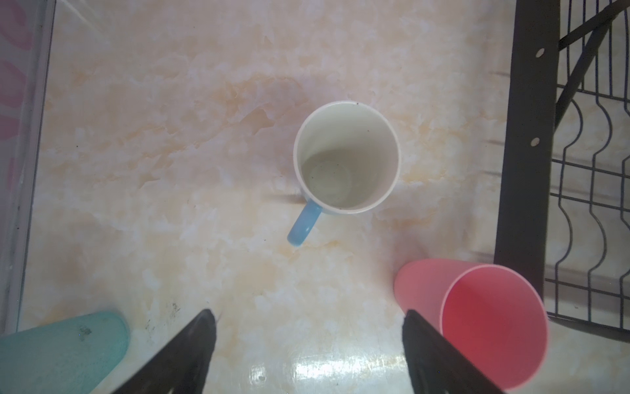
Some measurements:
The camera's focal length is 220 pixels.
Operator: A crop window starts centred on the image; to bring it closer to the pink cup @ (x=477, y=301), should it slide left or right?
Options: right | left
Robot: right
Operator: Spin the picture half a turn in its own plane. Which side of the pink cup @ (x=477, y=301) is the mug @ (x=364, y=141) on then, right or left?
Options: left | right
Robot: right
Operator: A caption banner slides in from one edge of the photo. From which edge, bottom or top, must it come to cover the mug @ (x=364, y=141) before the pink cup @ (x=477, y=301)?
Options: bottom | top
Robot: top
